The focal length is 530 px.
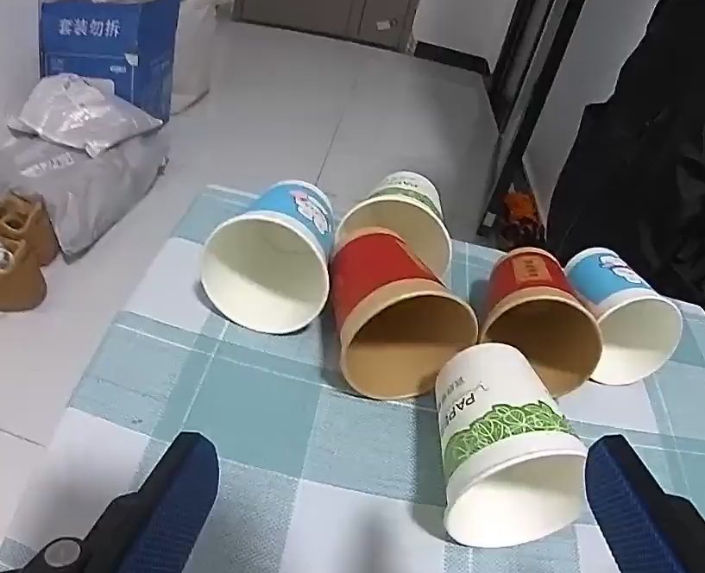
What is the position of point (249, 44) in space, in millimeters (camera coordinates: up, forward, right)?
(1008, 2036, -443)

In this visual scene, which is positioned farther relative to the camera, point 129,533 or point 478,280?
point 478,280

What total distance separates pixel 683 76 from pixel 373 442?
1.581 ft

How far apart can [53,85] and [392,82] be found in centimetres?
131.1

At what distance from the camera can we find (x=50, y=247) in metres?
0.85

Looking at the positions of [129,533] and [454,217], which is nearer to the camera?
[129,533]

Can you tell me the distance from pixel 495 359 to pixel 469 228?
1.06 meters

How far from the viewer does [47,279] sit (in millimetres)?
857

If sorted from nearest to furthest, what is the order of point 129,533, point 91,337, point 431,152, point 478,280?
point 129,533
point 478,280
point 91,337
point 431,152

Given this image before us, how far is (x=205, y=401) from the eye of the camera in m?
0.25

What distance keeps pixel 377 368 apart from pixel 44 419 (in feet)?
1.98

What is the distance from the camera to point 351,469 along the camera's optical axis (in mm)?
242

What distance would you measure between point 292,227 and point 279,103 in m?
1.46

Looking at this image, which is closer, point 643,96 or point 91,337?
point 643,96

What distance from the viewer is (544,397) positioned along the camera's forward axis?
0.22 m

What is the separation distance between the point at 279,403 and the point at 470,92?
2.08m

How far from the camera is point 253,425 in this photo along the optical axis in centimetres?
24.9

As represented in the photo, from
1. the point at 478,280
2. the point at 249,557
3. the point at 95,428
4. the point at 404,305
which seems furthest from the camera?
the point at 478,280

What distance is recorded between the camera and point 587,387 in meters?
0.31

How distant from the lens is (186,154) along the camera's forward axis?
1.26 meters

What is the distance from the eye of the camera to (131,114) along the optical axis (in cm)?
105.2

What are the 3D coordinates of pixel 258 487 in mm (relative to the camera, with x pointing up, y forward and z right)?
(-90, 225, -43)

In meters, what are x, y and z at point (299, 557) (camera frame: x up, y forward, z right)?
(-0.113, 0.202, -0.024)
